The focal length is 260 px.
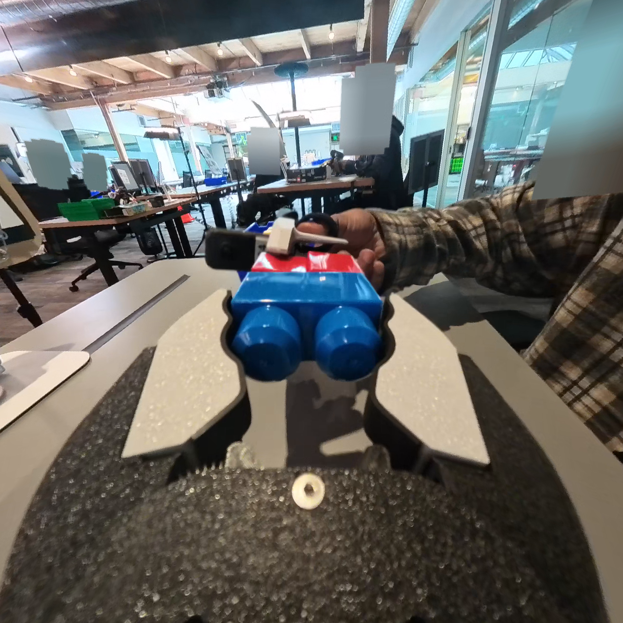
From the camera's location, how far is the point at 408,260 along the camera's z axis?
1.028ft

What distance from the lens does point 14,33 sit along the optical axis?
3.457 metres

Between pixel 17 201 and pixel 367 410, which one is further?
pixel 17 201

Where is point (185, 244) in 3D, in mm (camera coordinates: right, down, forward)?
(-1590, -849, 3298)

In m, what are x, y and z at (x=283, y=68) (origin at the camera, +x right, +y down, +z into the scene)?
(-0.315, -2.718, 2.929)

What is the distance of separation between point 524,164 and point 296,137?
259.2 cm

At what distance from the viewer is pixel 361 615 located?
0.121 feet

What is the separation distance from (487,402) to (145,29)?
5.280 meters

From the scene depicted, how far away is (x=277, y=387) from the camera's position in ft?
0.977

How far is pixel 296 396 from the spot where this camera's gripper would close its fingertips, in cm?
17.6

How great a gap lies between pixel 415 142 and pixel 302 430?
1.741m

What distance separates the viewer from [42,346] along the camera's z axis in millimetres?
414

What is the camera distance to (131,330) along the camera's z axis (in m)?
0.435

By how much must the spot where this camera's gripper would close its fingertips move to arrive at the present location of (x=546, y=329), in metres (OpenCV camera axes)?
(0.284, 0.031, 0.171)

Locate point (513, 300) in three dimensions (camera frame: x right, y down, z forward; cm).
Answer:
(110.3, -5.8, 143.0)

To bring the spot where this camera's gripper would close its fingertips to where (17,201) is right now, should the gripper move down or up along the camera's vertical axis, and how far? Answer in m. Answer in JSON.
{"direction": "up", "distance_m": 0.130}

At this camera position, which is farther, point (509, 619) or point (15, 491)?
point (15, 491)

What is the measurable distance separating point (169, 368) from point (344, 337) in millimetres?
57

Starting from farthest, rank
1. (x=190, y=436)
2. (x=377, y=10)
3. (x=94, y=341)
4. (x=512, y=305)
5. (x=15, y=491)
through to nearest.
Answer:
(x=377, y=10) → (x=512, y=305) → (x=94, y=341) → (x=15, y=491) → (x=190, y=436)

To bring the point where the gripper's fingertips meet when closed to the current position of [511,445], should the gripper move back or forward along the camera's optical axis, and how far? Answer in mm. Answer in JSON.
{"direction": "back", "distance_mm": 82}

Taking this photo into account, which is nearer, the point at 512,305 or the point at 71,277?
the point at 512,305

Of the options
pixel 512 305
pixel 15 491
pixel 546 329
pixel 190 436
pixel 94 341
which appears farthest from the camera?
pixel 512 305

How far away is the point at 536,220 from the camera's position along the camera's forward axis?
327mm

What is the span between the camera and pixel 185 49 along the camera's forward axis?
4945 mm

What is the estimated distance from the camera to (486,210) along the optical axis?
0.352m

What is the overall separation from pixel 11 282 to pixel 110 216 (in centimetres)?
129.8

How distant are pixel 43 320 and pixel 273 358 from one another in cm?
298.7
